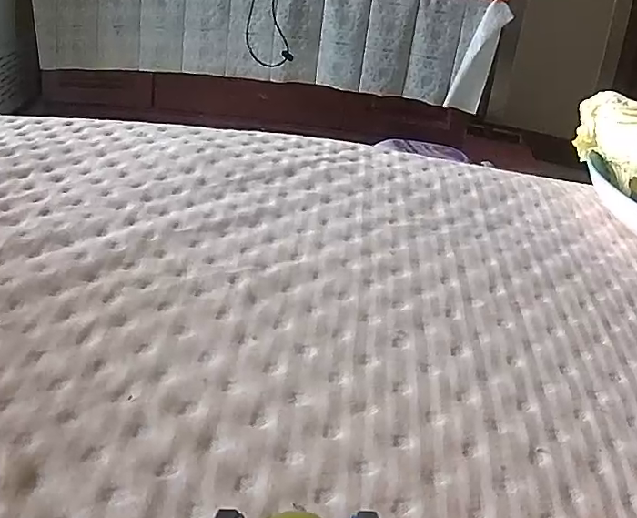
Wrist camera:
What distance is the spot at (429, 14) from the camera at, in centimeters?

Depth: 161.2 centimeters.

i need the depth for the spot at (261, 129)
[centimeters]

It's roughly 178.4 centimeters from the lens.

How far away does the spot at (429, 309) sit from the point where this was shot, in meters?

Estimated at 0.313 meters.

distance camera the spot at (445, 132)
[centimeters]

Estimated at 177.0 centimeters.

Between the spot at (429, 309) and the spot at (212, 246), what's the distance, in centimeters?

My estimate is 11.2 centimeters.

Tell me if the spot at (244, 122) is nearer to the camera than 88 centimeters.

No

